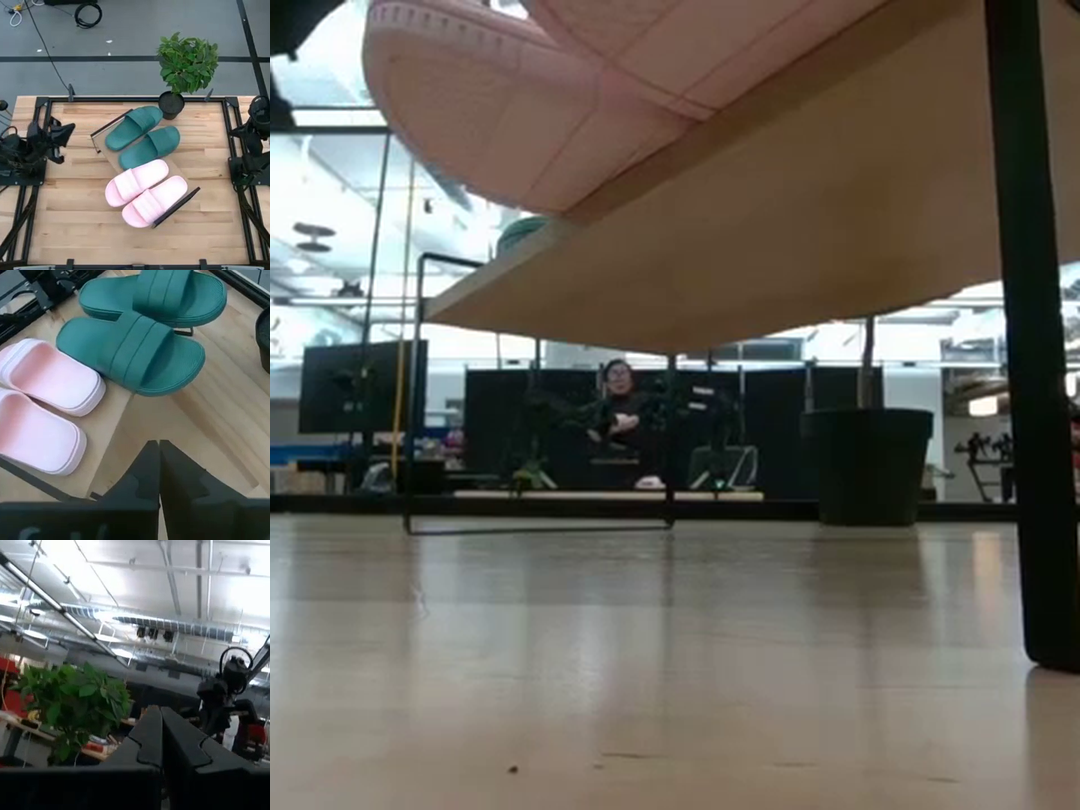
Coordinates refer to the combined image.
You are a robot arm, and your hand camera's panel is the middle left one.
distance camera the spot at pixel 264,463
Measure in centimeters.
40.1
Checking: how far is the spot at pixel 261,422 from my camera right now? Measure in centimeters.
43.0
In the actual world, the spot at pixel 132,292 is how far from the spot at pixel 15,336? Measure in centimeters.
52.5
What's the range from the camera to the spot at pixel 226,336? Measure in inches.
20.8
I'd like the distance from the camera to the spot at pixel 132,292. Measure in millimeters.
424
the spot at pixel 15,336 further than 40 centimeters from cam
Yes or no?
Yes
